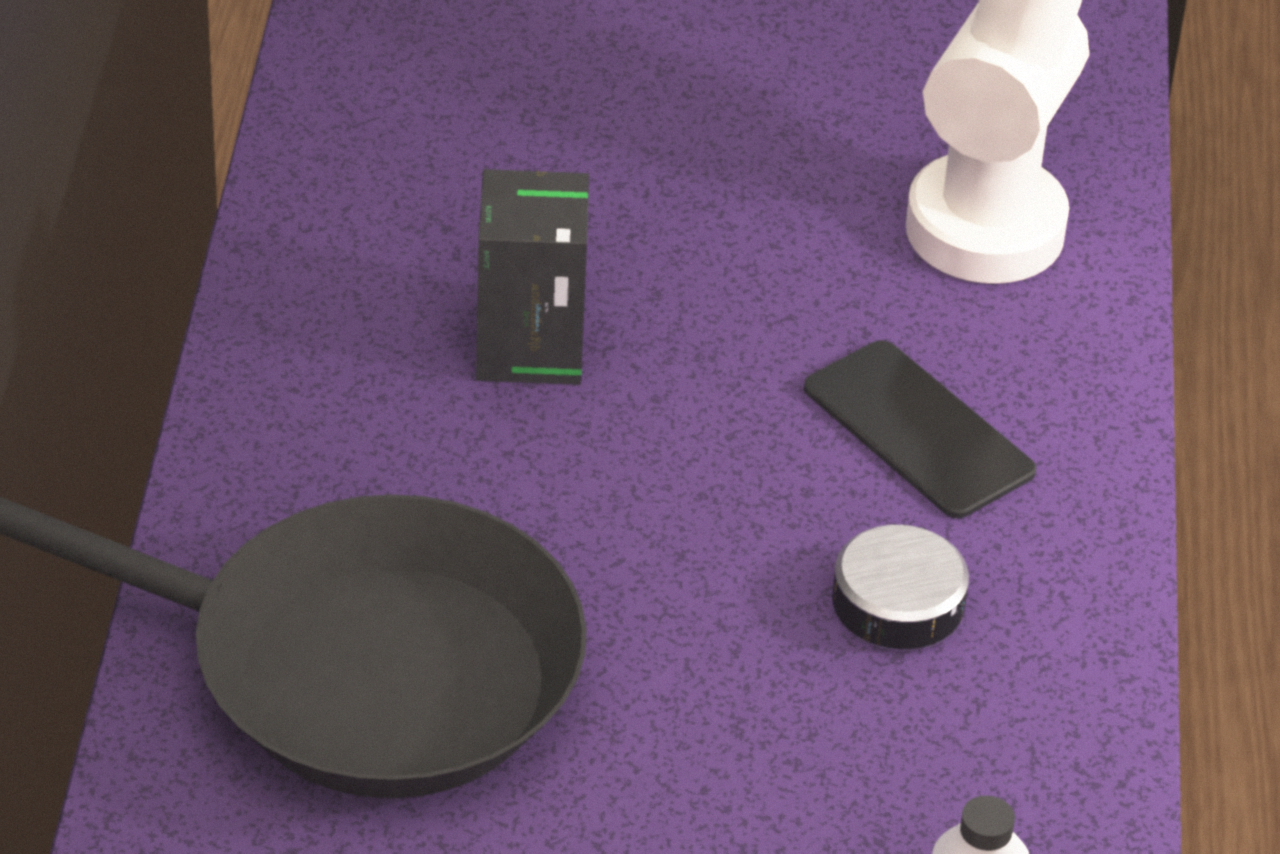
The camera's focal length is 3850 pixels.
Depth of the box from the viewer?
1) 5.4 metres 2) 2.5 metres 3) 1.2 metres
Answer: 2) 2.5 metres
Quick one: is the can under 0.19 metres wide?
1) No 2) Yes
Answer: 2) Yes
